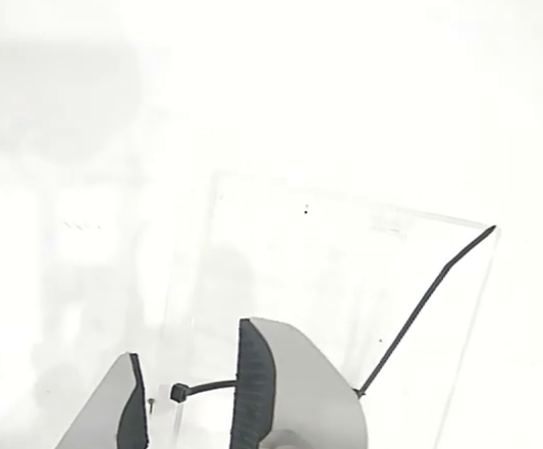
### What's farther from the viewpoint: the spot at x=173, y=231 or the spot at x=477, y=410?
The spot at x=477, y=410.

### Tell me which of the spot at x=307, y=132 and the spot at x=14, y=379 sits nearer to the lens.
The spot at x=14, y=379.

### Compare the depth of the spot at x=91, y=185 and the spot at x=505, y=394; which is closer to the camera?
The spot at x=91, y=185.

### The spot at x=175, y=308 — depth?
7.0 in.

